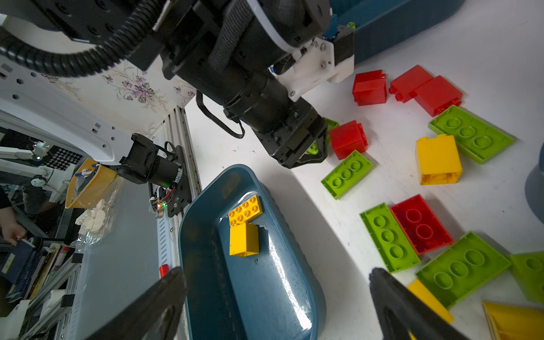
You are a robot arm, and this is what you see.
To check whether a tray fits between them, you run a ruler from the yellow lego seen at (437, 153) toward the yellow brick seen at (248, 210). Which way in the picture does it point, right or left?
left
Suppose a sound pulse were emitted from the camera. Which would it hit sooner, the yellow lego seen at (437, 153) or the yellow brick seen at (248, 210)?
the yellow lego
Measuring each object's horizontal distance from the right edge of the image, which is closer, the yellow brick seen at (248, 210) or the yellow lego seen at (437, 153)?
the yellow lego
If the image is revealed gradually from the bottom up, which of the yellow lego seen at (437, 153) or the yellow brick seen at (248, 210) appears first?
the yellow brick
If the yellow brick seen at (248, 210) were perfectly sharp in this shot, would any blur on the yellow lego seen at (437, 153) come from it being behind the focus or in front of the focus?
in front of the focus
